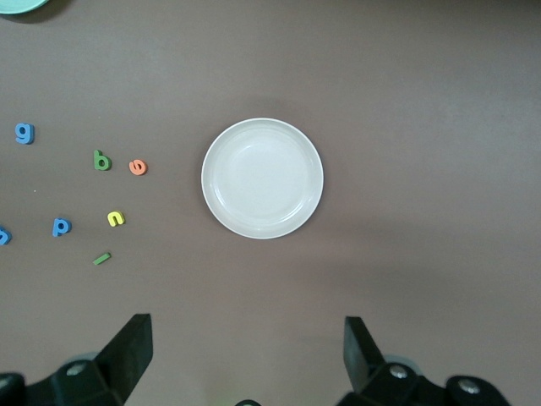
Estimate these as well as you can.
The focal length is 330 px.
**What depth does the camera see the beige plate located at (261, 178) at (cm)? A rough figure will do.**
I'd estimate 55 cm.

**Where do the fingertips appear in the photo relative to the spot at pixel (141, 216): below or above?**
The fingertips appear below the spot at pixel (141, 216) in the photo.

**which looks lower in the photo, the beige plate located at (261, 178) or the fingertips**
The fingertips are lower in the photo.

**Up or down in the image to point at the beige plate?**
The answer is up.

